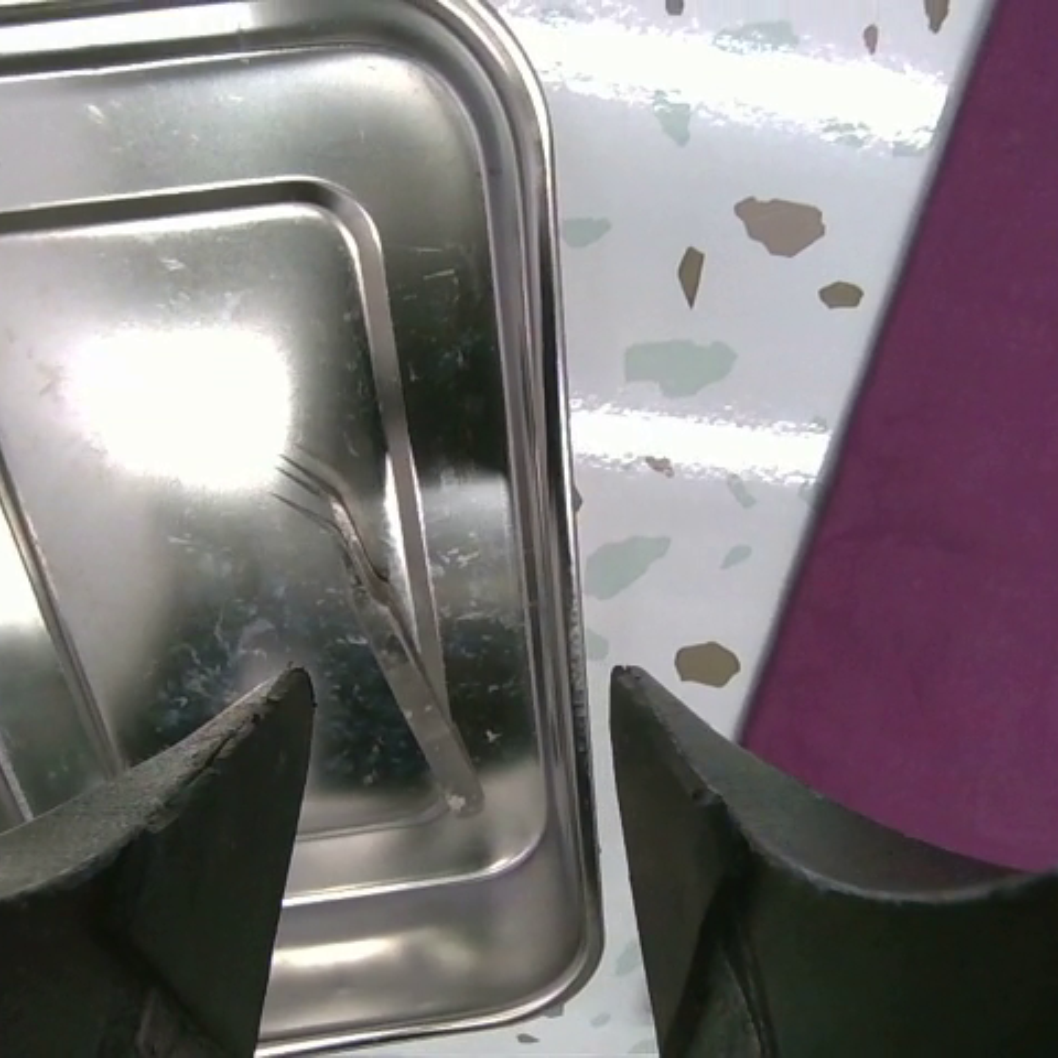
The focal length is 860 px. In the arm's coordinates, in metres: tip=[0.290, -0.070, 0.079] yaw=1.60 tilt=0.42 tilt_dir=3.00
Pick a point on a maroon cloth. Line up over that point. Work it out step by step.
Maroon cloth: pixel (984, 677)
Where the gripper would land: (452, 522)
Error right in the image ≈ 0.151 m
Error up in the image ≈ -0.053 m
Image right, in the arm's axes = (cos(yaw), sin(yaw)) = (cos(1.60), sin(1.60)) = (-0.029, 1.000)
Image up, in the arm's axes = (-sin(yaw), cos(yaw)) = (-1.000, -0.029)
Move = error right × image right + error up × image up = 0.151 × (-0.029, 1.000) + (-0.053) × (-1.000, -0.029) = (0.049, 0.153) m
New position = tip + move = (0.290, -0.070) + (0.049, 0.153) = (0.339, 0.083) m
Distance to move = √(0.049² + 0.153²) = 0.161 m
Already lined up (within 0.02 m)? 0.161 ≥ 0.02, so no
